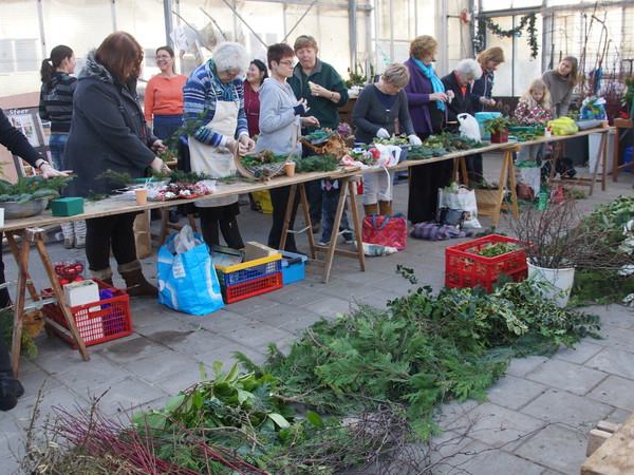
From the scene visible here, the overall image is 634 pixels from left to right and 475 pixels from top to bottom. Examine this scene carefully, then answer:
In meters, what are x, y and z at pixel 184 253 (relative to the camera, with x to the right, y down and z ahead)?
(-0.90, 0.11, 4.53)

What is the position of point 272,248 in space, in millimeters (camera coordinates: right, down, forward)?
(-373, 92, 5533)

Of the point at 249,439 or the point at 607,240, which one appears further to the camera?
the point at 607,240

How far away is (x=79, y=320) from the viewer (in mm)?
4071

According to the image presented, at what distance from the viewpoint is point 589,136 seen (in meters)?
10.7

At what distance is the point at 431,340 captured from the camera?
3663 millimetres

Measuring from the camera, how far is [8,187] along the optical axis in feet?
12.4

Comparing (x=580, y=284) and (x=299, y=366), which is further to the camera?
(x=580, y=284)

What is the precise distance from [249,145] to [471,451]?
3089 mm

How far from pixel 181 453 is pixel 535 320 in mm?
2438

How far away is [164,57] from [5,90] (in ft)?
6.33

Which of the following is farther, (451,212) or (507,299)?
(451,212)

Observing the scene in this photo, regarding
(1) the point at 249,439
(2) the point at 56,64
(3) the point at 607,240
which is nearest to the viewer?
(1) the point at 249,439

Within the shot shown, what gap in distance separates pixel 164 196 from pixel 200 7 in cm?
573

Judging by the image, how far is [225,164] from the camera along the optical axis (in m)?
5.02

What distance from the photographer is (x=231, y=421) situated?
2.76m

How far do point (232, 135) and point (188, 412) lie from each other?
2.82 meters

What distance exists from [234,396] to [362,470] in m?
0.63

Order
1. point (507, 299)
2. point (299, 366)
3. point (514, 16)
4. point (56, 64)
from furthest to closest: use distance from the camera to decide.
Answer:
point (514, 16) > point (56, 64) > point (507, 299) > point (299, 366)

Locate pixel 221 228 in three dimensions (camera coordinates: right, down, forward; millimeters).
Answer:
(-760, -71, 5293)

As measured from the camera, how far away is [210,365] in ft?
12.5

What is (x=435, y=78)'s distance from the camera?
7.16 metres

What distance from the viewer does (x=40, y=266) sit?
6249 millimetres
